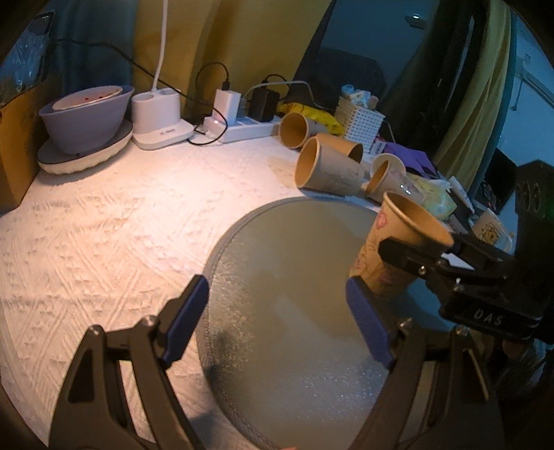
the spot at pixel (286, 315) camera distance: 158 mm
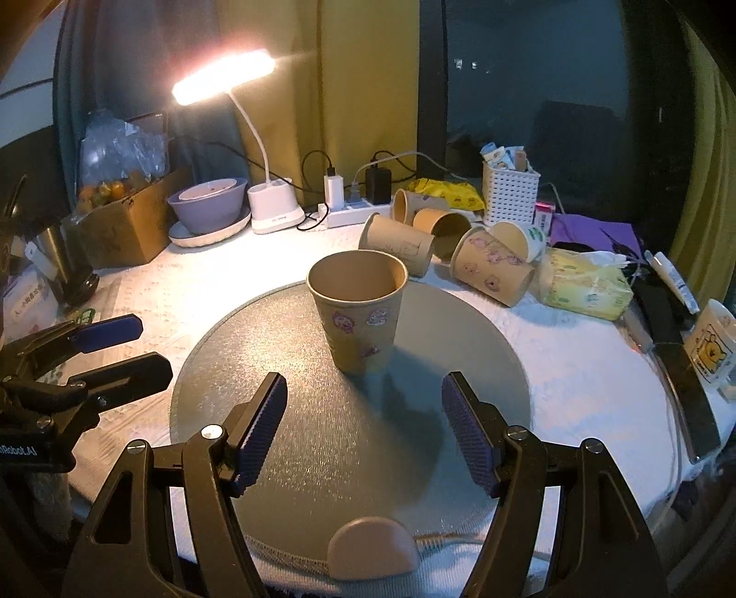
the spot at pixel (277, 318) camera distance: 295 mm
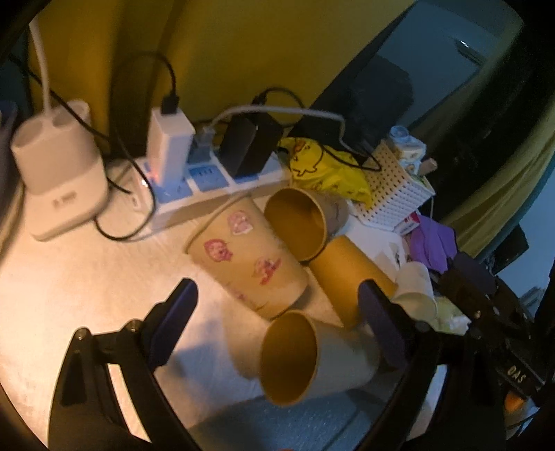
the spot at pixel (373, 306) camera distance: 91 mm
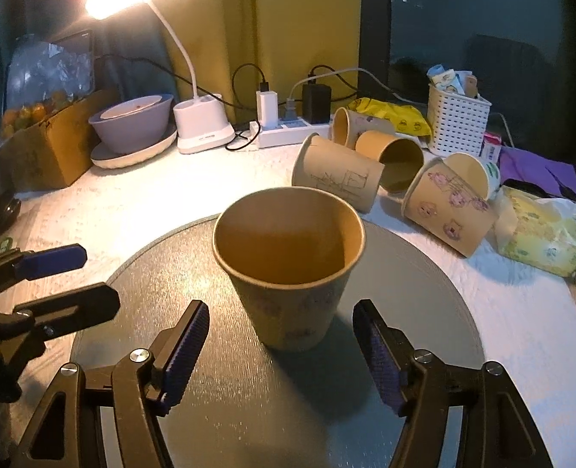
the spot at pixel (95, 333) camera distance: 160 mm
